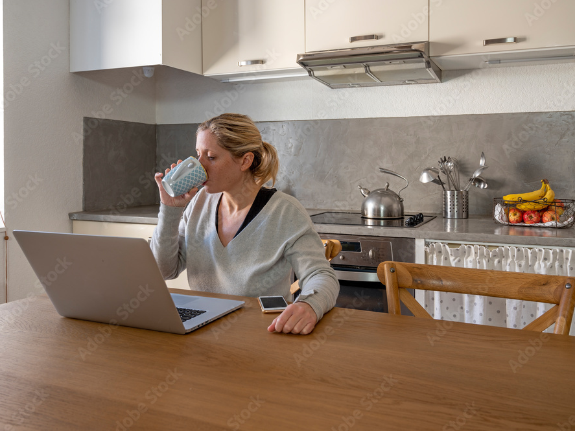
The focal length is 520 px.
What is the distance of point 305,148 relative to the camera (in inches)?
113

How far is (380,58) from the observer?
88.3 inches

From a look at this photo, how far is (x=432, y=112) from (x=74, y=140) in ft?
5.99

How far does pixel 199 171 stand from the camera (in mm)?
1212

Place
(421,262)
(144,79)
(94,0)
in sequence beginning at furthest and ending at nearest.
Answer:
(144,79), (94,0), (421,262)

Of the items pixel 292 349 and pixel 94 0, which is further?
pixel 94 0

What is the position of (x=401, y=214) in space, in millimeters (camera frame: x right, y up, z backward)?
(524, 3, -2404)

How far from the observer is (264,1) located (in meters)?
2.52

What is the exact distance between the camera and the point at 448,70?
256 centimetres

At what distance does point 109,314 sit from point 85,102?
80.1 inches

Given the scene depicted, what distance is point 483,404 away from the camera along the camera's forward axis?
67 centimetres

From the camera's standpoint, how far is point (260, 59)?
2.54 metres

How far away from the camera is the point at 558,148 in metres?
2.40

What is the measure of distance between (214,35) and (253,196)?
1478 millimetres

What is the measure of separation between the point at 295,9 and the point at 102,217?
1380 mm

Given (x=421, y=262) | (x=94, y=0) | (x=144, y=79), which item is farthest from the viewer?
(x=144, y=79)

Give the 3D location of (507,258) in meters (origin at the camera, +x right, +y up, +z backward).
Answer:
(0.82, -0.16, -1.94)

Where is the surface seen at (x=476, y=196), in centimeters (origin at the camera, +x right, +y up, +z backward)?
(93, 9, -258)

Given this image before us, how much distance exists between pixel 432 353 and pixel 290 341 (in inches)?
9.4

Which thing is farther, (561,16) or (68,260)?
(561,16)

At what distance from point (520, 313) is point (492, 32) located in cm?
113

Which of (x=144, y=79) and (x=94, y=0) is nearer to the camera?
(x=94, y=0)

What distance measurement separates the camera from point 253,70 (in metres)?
2.57
